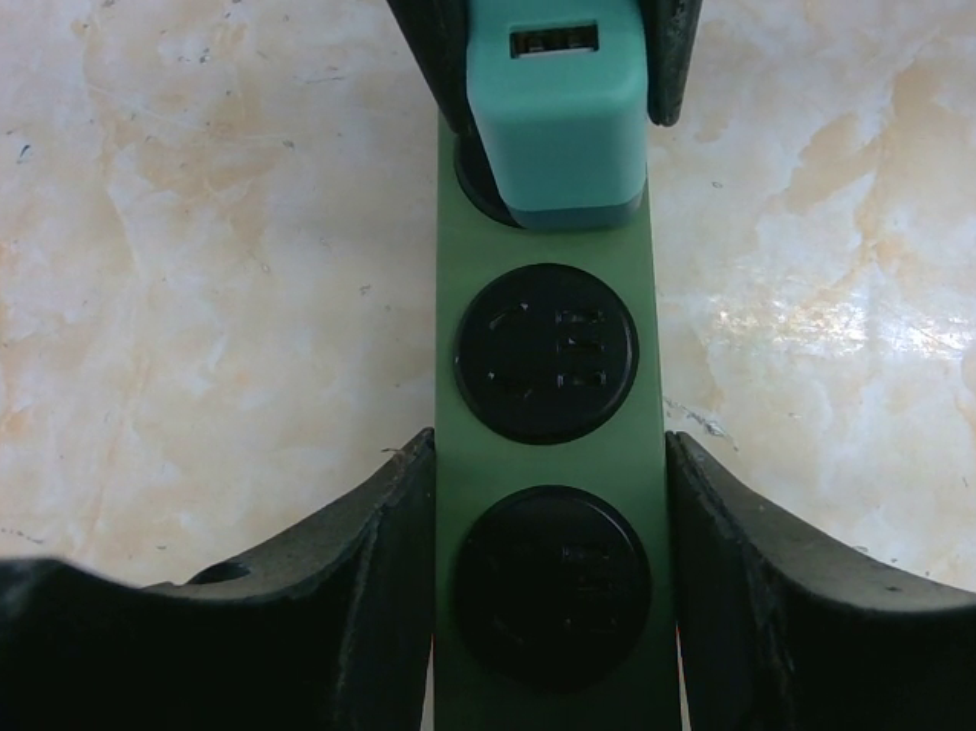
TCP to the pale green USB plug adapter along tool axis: 6 millimetres
